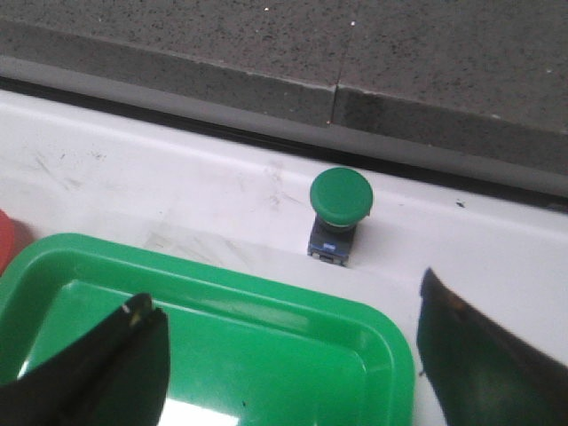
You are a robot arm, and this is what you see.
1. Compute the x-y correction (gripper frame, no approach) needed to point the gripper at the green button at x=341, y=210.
right 1.2in; down 0.9in
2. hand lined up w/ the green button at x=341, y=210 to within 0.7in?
no
